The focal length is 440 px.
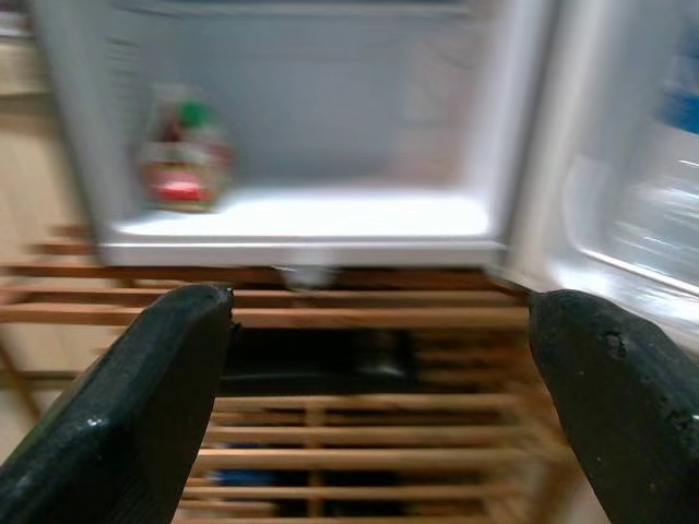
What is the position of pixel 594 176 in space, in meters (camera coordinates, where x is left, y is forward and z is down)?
(-0.143, 0.250, -0.046)

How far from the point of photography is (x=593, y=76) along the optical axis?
0.234 meters

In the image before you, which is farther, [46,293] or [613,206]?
[46,293]

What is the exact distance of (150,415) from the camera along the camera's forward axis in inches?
2.42

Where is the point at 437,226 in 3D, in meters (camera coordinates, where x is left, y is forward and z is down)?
(-0.085, 0.412, -0.028)

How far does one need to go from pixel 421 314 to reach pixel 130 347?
1.123 ft

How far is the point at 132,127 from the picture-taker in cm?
42.7

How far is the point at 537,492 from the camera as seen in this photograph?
0.590m

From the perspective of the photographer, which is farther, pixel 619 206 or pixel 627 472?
pixel 619 206

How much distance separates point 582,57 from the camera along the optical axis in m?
0.273

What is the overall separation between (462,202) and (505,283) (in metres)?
0.098

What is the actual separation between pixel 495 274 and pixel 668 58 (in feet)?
0.746

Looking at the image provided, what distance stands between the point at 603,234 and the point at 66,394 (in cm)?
27.6

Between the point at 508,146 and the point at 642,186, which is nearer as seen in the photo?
the point at 642,186

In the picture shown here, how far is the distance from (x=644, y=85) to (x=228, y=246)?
13.17 inches

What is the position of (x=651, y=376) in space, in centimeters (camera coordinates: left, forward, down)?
(-4.5, 6.4, 1.8)

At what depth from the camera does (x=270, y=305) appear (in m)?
0.406

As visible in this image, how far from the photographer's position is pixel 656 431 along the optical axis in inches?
2.44

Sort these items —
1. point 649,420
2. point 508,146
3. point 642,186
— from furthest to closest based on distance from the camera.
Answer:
point 508,146 → point 642,186 → point 649,420

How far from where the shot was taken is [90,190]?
1.265 ft

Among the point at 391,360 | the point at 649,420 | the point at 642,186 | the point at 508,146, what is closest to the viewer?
the point at 649,420

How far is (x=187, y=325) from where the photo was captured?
0.073m

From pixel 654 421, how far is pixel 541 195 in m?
0.296
